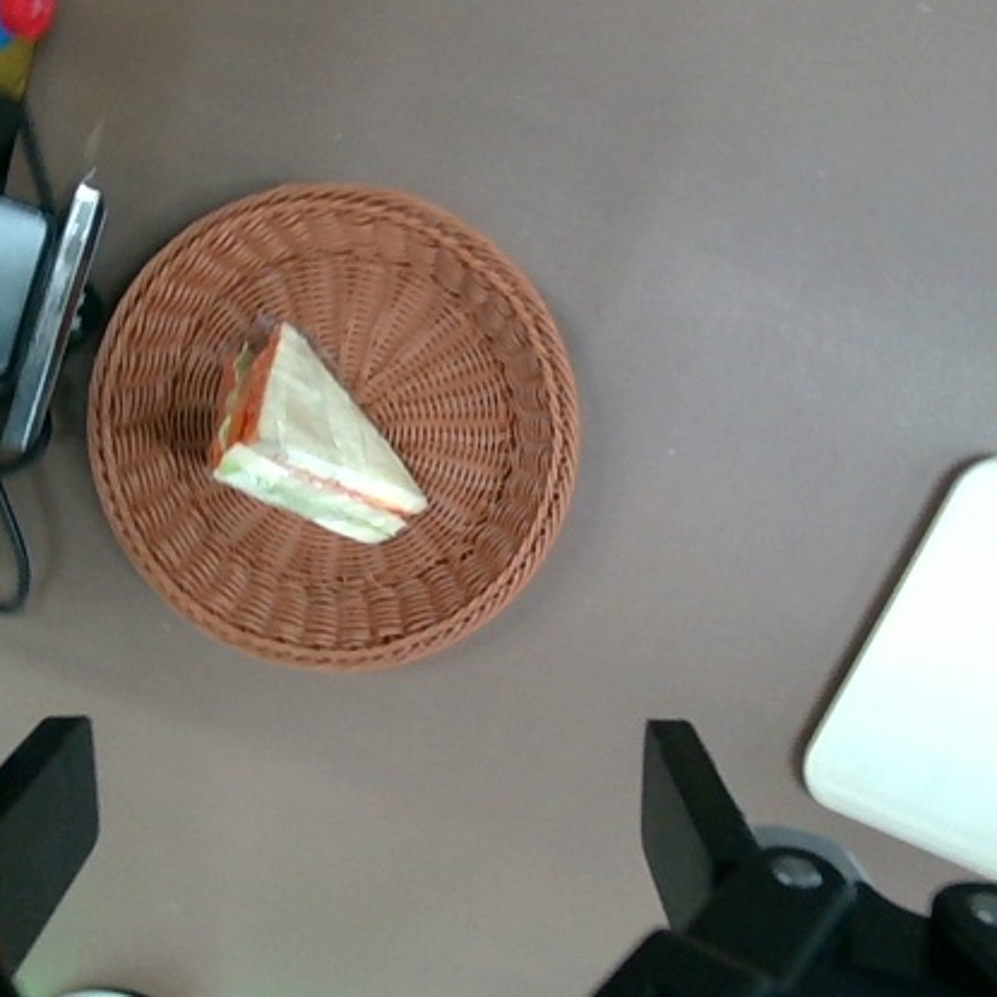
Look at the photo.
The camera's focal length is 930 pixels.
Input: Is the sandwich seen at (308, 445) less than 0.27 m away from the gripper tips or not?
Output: No
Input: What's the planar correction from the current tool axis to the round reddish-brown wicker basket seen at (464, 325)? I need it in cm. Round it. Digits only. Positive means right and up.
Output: [3, 5]
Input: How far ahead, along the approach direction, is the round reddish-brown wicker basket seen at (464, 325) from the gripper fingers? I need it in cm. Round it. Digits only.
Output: 43
